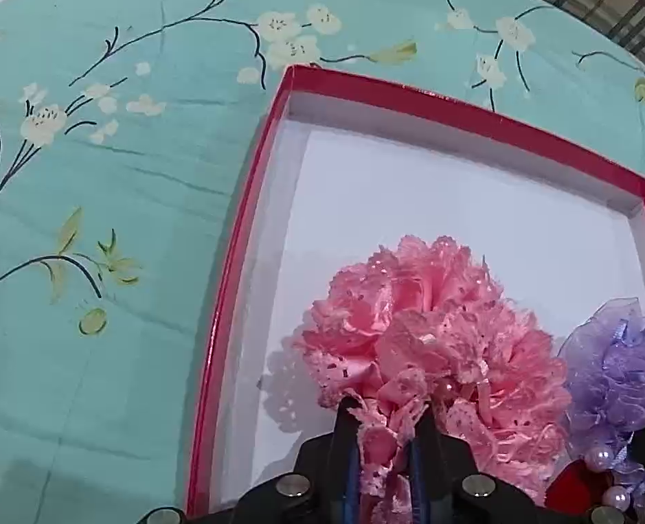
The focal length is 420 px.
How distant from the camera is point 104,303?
5.38 inches

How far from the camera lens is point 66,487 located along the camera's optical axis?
0.105 m

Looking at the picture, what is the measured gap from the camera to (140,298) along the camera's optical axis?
140 mm

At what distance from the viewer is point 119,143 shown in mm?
162

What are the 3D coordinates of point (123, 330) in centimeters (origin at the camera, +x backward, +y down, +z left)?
(-13.4, 2.2, 6.9)

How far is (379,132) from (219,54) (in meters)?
0.087

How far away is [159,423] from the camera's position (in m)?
0.123

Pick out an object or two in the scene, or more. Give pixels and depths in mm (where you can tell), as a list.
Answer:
- red-rimmed white box [472, 119]: 177 mm
- turquoise floral sheet [60, 188]: 150 mm
- pink lace scrunchie [430, 351]

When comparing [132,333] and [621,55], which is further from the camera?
[621,55]

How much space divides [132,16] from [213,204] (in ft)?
0.428

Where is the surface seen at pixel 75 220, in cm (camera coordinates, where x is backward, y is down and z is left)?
(-14.7, -1.8, 9.8)

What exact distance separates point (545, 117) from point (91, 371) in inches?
9.66

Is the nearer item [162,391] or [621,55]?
[162,391]

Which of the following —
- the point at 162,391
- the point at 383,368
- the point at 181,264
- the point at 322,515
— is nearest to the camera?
the point at 322,515

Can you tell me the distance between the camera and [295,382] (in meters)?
0.134

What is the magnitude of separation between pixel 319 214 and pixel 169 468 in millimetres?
106

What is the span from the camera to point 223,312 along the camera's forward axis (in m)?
0.122

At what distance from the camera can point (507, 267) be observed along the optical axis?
6.61 inches
